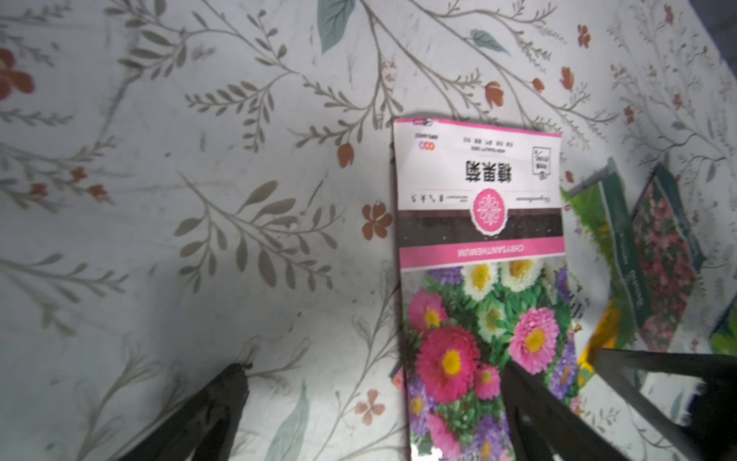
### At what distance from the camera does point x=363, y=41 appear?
122 millimeters

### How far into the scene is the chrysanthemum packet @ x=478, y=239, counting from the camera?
139 millimeters

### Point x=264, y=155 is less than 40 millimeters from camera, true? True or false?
False

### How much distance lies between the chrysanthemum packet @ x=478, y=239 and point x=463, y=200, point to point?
21 millimeters

